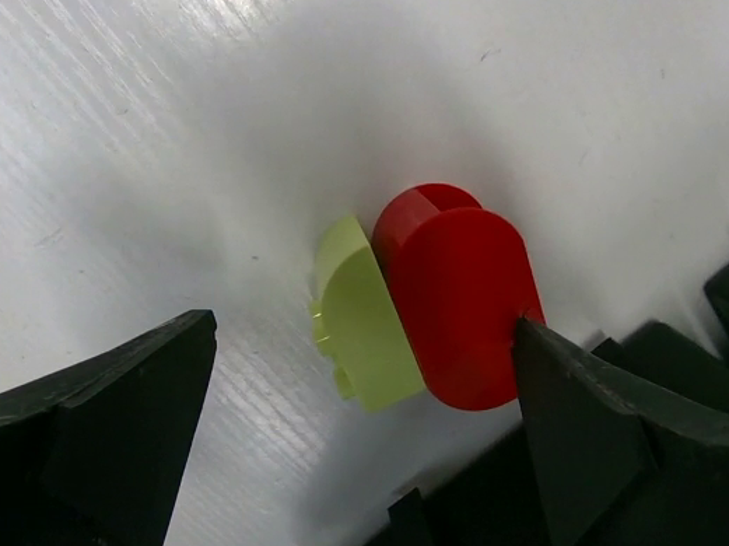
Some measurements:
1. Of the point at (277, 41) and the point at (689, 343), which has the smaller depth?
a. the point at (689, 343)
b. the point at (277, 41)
b
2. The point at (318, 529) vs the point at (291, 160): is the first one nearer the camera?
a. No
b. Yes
a
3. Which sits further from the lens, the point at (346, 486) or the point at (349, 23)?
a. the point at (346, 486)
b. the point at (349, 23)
a
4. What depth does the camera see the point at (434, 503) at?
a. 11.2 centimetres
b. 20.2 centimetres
b
